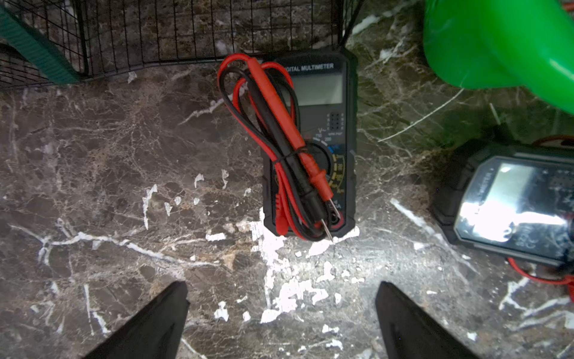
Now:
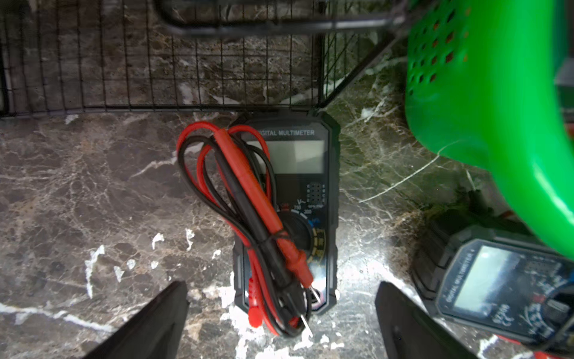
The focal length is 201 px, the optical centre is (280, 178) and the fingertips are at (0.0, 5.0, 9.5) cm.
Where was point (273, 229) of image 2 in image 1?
[296, 146]
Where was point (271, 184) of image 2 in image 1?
[295, 113]
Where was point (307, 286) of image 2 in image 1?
[327, 199]
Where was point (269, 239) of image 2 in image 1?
[293, 153]
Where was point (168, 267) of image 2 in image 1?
[207, 204]
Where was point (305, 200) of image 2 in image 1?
[325, 129]
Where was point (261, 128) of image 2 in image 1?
[286, 64]
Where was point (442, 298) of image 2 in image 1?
[461, 222]
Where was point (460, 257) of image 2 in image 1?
[479, 177]
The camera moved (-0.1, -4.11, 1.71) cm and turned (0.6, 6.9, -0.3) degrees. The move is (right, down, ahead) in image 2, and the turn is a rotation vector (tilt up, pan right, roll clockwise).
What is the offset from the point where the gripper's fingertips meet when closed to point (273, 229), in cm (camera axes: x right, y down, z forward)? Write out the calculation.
Match in image 1: (296, 146)
Lens distortion: small
Corrected for the turn = (296, 146) rotated by (-0.6, -6.9, 0.3) degrees = (272, 148)
Parallax in y = 148 - 229 = -81 px
Pixels from centre = 148 - 178 = -30 px
Depth = (focal length × move down - pixels from centre × move ahead) / parallax = (201 × (-4.11) - (-30) × 1.71) / (-81) = (-826.11 - (-51.3)) / (-81) = -774.81 / (-81) = 9.6 cm
Right of the camera = (x - centre x) × depth / focal length = (273 - 280) × 9.6 / 201 = -0.3 cm
Down from the camera = (y - centre y) × depth / focal length = (229 - 178) × 9.6 / 201 = 2.4 cm
Offset = (right, down, depth) - fingertips = (-0.3, 2.4, 9.6) - (0.0, 5.0, 9.5) = (-0.3, -2.6, 0.1) cm
If I closed now, would that point be between the fingertips? no
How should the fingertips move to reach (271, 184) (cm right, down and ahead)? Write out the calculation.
Match in image 1: (295, 113)
Lens distortion: small, but non-square pixels can throw off triangulation
Depth ≈ 11.1 cm
Right of the camera = (x - centre x) × depth / focal length = (271 - 280) × 11.1 / 201 = -0.5 cm
Down from the camera = (y - centre y) × depth / focal length = (184 - 178) × 11.1 / 201 = 0.3 cm
Offset = (right, down, depth) - fingertips = (-0.5, 0.3, 11.1) - (0.0, 5.0, 9.5) = (-0.5, -4.7, 1.6) cm
If I closed now, would that point be between the fingertips? no
